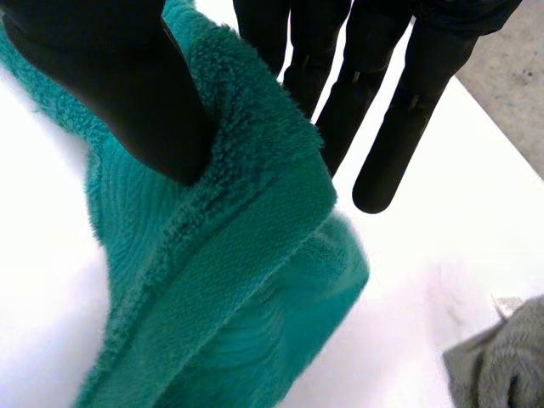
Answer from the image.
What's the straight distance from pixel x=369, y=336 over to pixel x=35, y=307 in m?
0.222
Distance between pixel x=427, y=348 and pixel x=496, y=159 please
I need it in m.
0.354
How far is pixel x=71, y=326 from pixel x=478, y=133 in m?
0.562
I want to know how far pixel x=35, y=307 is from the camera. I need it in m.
0.188
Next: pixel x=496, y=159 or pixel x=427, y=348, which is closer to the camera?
pixel x=427, y=348
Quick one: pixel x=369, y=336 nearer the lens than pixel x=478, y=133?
Yep
